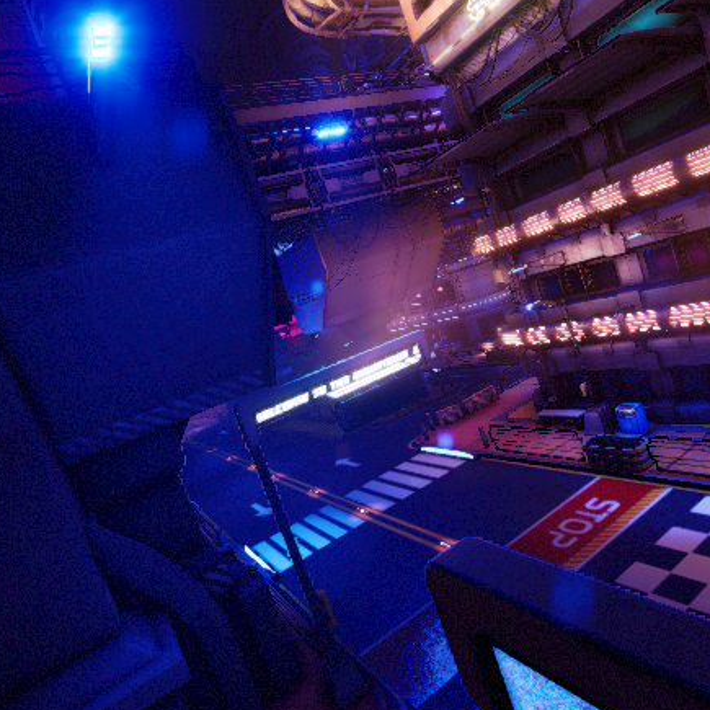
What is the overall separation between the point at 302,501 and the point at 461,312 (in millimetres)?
33035

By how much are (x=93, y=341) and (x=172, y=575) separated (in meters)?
5.01

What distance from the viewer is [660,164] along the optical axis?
17162 mm

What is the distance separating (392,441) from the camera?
3164cm

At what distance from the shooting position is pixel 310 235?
108 ft

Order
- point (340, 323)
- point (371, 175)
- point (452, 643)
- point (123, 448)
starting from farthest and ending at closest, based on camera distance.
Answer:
point (340, 323) > point (371, 175) > point (123, 448) > point (452, 643)

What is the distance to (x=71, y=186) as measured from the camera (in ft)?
29.3

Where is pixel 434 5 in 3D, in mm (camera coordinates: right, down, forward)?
(3209, -13894, 20641)

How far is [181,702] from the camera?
9.04m

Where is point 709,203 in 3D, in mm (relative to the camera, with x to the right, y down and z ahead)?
(11282, -4832, 16222)

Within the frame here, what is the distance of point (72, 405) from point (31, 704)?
16.6 feet

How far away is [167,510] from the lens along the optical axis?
13.0m

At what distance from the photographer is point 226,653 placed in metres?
11.2

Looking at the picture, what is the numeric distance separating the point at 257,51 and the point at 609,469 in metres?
71.3

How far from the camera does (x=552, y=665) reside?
188 centimetres

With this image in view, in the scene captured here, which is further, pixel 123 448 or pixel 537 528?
pixel 537 528

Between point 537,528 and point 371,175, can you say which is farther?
point 371,175

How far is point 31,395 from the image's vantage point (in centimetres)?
1000

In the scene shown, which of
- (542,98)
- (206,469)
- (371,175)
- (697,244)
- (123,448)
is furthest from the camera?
(206,469)

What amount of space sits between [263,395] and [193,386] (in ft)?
5.91

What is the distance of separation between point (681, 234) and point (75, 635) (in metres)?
19.9

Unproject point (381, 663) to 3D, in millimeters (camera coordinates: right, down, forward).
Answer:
(674, 7720, 13077)

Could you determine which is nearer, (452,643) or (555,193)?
(452,643)
